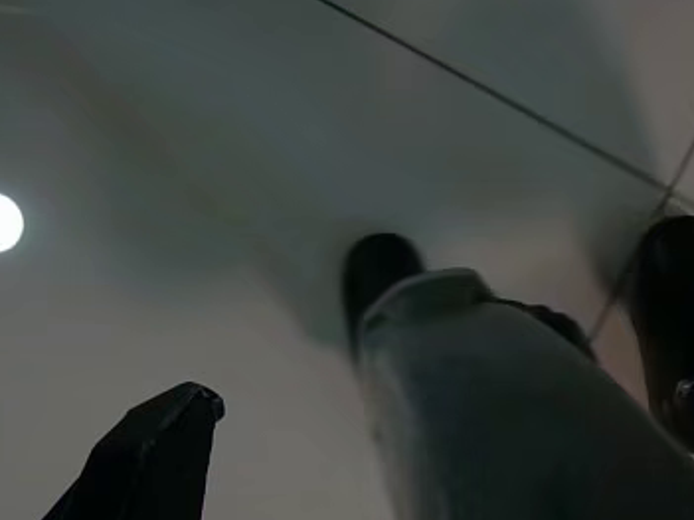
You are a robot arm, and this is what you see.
Q: Tell me whether the point at 602,244 is closer to the camera than the point at 109,439. (yes/no)
A: No.
Q: So how far away from us is the point at 671,78 in this picture, in mm? A rough figure will do.
A: 632 millimetres, roughly.
Q: Looking at this photo, what's the depth of the point at 641,305, in mm? A rough figure will do.
A: Close to 609 millimetres.
Q: I'm checking: the point at 319,325 further than 340 millimetres from the camera? (yes/no)
A: Yes.
Q: From the camera, how far is the point at 441,91, in mm? A rough figure will do.
A: I'd say 619 millimetres.
